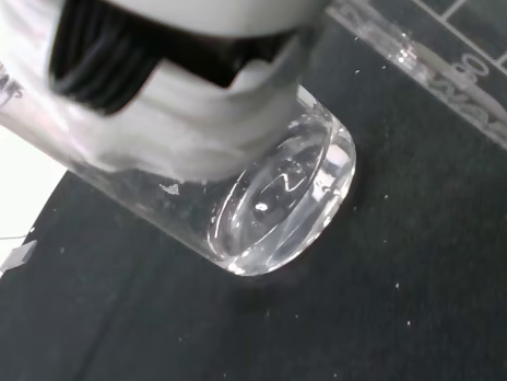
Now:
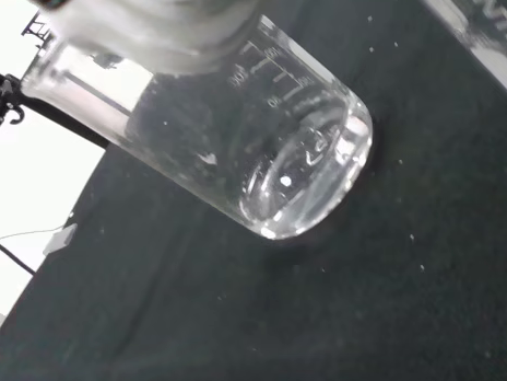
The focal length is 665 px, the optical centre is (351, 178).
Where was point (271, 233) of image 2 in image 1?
[240, 270]
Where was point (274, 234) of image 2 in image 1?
[243, 271]
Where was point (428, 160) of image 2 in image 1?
[418, 198]
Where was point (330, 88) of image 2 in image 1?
[311, 112]
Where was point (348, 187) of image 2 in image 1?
[326, 222]
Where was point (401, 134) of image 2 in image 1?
[387, 166]
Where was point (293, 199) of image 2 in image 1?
[265, 234]
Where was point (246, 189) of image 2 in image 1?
[215, 219]
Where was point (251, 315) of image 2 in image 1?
[215, 363]
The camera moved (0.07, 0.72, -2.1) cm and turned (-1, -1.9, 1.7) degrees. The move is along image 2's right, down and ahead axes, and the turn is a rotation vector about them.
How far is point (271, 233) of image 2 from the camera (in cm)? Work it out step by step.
In image 1: (240, 270)
Lens distortion: small
Corrected for the turn = (240, 270) rotated by (1, 1.9, -1.7) degrees = (265, 261)
Shift in y = 261 - 233 = 28 px
Pixels from centre = 261 - 178 = 83 px
Depth = (focal length * move down - pixels from centre * move ahead) / shift = (665 * 0.72 - 83 * (-2.1)) / 28 = (478.8 - (-174.3)) / 28 = 653.1 / 28 = 23.3 cm
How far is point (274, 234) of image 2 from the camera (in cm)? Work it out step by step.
In image 1: (243, 271)
Lens distortion: small
Corrected for the turn = (243, 271) rotated by (1, 1.9, -1.7) degrees = (268, 262)
Shift in y = 262 - 234 = 28 px
Pixels from centre = 262 - 178 = 84 px
Depth = (focal length * move down - pixels from centre * move ahead) / shift = (665 * 0.72 - 84 * (-2.1)) / 28 = (478.8 - (-176.4)) / 28 = 655.2 / 28 = 23.4 cm
